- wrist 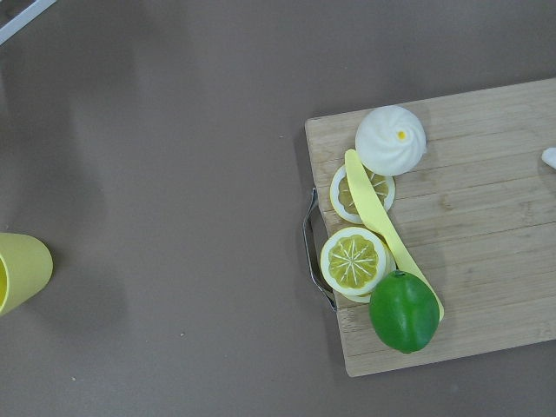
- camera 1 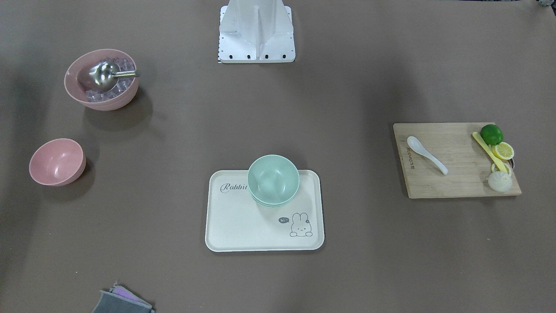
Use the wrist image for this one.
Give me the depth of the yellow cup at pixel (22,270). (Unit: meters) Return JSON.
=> {"value_m": 0.320}
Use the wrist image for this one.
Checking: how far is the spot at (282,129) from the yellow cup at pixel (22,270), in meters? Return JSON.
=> {"value_m": 0.249}
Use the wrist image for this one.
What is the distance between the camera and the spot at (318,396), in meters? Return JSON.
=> {"value_m": 0.378}
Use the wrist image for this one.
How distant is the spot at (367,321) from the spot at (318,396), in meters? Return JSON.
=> {"value_m": 0.086}
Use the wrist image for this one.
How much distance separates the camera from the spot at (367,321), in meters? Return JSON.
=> {"value_m": 0.365}
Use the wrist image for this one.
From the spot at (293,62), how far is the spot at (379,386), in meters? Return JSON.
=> {"value_m": 0.315}
